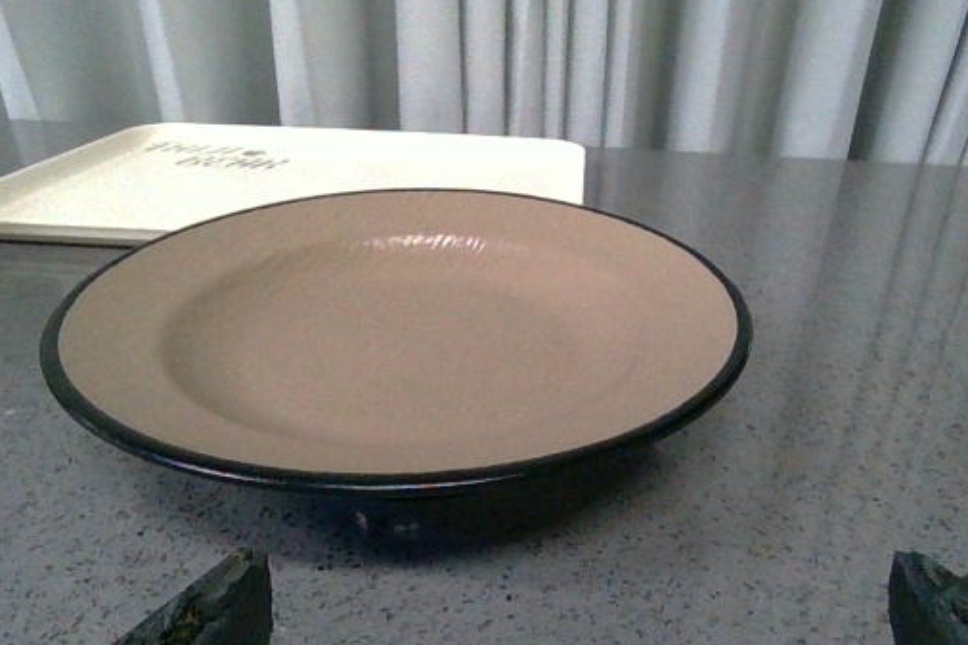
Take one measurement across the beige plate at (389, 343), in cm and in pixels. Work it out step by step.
True size ≈ 20.6 cm
Edges: (43, 342), (748, 342)
Apparent size = 748 − 43 = 705 px
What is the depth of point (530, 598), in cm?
20.2
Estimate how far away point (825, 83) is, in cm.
63.8
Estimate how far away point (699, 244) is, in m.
0.46
